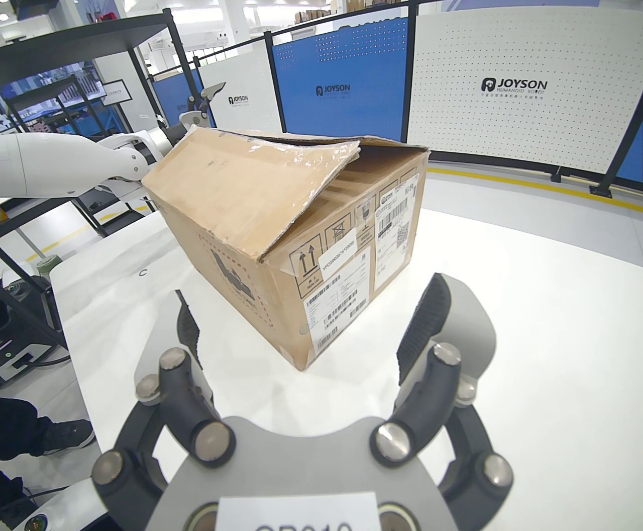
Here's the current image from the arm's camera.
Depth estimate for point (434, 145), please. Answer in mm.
Approximately 2115 mm.
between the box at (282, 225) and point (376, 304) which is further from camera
Point (376, 304).
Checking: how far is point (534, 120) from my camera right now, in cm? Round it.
Approximately 160 cm.
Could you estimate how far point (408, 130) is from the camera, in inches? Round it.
Approximately 85 in.
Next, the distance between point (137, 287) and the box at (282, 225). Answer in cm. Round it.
Approximately 39 cm.
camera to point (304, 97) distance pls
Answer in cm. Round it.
Approximately 254 cm.
